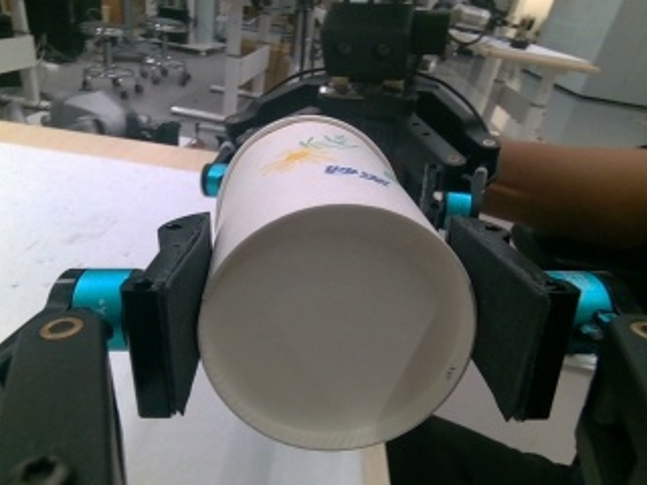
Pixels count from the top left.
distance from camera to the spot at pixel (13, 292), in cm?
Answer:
Roughly 26.4 cm.
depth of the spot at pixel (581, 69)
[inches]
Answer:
Looks like 99.8 in.
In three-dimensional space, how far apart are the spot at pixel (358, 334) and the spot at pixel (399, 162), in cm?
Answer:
roughly 14.1 cm
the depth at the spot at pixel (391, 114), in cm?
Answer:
Roughly 21.6 cm.
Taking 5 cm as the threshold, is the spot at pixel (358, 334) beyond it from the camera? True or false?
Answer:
true
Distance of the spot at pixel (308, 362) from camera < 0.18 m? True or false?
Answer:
true
